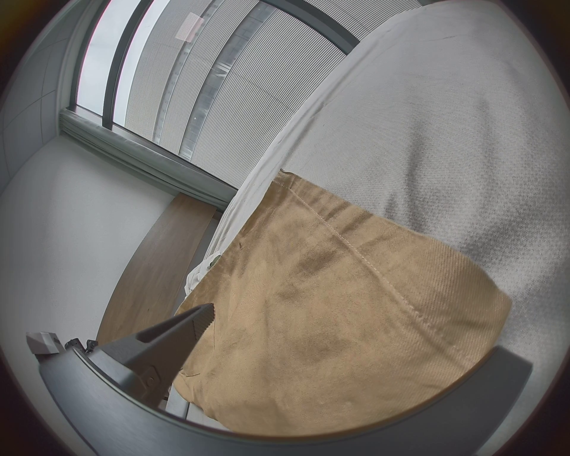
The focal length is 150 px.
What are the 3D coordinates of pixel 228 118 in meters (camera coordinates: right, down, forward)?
(-0.373, -0.729, 0.847)

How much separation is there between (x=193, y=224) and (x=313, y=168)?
49.59 inches

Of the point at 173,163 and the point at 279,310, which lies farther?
the point at 173,163

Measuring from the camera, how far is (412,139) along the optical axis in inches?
2.56

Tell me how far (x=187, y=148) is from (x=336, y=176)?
1.417m

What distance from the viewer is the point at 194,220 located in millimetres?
1174

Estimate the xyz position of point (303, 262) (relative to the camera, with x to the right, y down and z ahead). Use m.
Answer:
(0.012, 0.021, 0.097)

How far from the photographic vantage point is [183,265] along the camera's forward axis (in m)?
0.934

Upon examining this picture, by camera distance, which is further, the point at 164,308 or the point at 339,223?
the point at 164,308

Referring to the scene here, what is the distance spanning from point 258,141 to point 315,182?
0.983 meters

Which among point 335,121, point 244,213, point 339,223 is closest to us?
point 339,223

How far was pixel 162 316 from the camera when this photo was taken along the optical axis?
2.231 feet

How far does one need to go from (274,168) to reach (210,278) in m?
0.268

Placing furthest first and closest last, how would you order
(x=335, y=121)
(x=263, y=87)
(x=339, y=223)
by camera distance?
1. (x=263, y=87)
2. (x=335, y=121)
3. (x=339, y=223)

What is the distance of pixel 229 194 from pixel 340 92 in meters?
1.218

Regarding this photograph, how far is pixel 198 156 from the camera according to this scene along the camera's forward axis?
1023 mm

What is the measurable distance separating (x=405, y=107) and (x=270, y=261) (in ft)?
0.555

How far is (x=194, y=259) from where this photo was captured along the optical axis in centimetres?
102.9

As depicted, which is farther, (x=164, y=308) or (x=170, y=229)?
(x=170, y=229)

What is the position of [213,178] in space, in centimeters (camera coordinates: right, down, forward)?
(-60.0, -42.1, 118.3)

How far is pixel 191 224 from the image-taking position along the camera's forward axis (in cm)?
114.6

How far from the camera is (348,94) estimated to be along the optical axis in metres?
0.179

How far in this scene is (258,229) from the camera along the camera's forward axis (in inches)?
8.38
